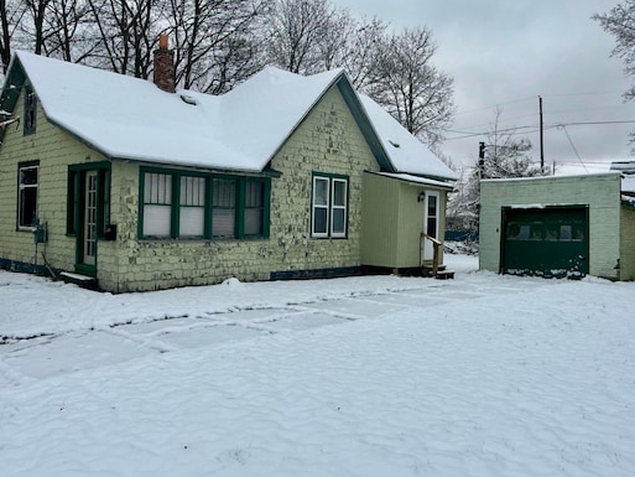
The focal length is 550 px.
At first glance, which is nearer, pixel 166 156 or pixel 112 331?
pixel 112 331

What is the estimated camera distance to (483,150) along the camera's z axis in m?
35.2

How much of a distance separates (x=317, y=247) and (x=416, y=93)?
72.0 feet

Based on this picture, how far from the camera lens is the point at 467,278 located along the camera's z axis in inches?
674

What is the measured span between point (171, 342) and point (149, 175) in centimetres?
547

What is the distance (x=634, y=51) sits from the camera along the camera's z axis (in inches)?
737

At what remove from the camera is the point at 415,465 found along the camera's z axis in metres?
3.90

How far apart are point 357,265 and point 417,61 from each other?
2209 cm

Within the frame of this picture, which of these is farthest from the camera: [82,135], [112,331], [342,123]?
[342,123]

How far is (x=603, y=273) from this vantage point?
16.5 m

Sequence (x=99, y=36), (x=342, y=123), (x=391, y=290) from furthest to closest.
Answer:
(x=99, y=36) > (x=342, y=123) > (x=391, y=290)

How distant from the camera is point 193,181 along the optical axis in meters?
12.7

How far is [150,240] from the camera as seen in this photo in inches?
461

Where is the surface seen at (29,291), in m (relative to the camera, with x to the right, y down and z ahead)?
(-5.94, 1.09, 11.41)

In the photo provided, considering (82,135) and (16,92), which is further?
(16,92)

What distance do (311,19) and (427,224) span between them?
18832mm

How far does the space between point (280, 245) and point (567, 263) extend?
9206 millimetres

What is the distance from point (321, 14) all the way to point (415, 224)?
19.5 meters

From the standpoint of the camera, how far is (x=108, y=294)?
1109 cm

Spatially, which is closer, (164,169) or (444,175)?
(164,169)

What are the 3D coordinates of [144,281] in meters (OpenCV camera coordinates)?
(-3.64, 0.91, 11.63)

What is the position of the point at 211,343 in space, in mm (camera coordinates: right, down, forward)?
(-1403, 1385, 7321)

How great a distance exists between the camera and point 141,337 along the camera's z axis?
24.9 feet
